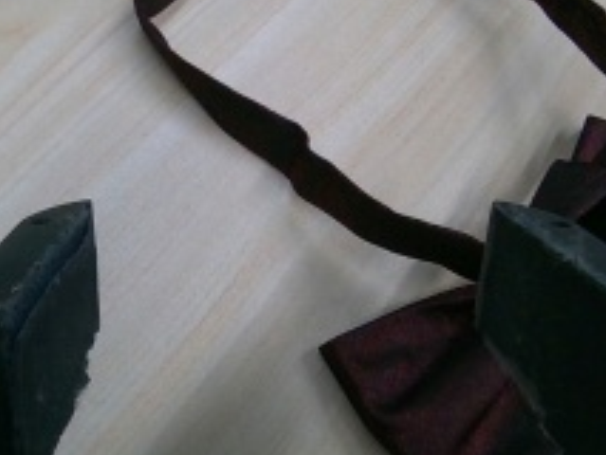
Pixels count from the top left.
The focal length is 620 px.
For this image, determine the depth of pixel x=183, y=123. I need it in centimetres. 16.8 cm
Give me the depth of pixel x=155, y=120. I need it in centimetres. 16.7 cm
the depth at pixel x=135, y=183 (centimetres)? 15.8 cm
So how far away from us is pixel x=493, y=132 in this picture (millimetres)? 188 mm
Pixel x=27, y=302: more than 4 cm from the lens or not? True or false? true
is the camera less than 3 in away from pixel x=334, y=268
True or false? false
